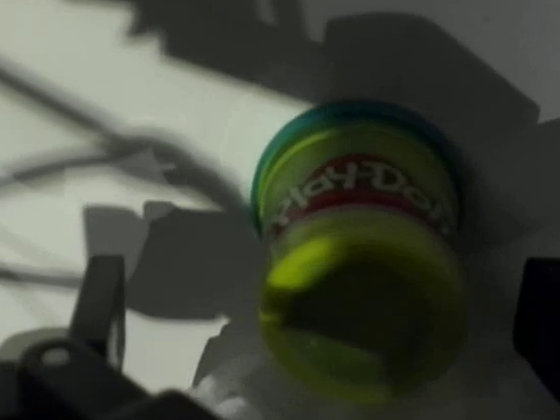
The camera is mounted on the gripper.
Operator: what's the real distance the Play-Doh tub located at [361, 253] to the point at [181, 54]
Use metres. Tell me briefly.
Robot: approx 0.072 metres
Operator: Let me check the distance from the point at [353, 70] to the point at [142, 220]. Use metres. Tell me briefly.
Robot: Around 0.069 metres, point to point.
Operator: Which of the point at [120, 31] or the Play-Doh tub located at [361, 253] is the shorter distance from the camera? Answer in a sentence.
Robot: The Play-Doh tub located at [361, 253] is in front.
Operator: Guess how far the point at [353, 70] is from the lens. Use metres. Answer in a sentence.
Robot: The point at [353, 70] sits about 0.179 metres away.
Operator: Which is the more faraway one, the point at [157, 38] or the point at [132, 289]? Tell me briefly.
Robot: Probably the point at [132, 289].
